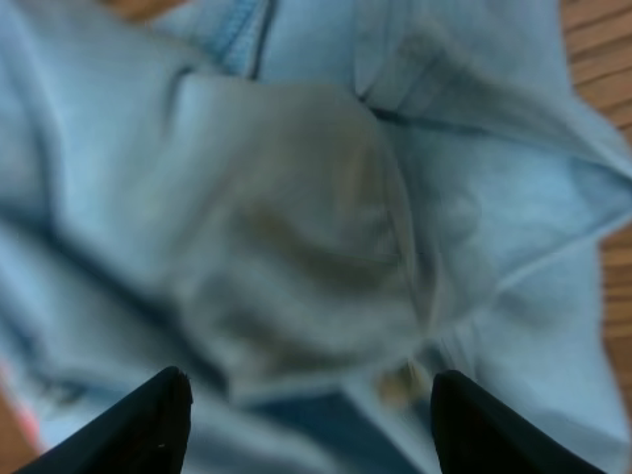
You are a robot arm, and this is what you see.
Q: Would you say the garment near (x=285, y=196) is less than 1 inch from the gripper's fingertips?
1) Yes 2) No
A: 2
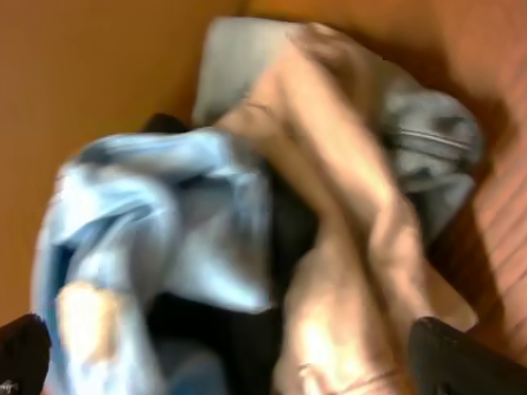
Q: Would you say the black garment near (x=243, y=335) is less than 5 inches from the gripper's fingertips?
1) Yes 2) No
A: 1
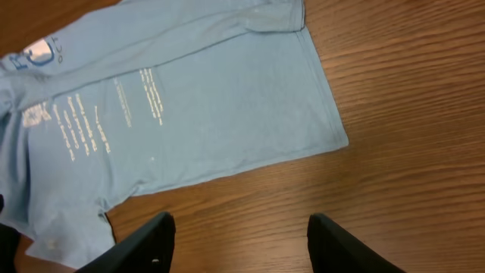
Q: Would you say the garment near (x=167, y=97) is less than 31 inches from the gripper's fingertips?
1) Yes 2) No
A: 1
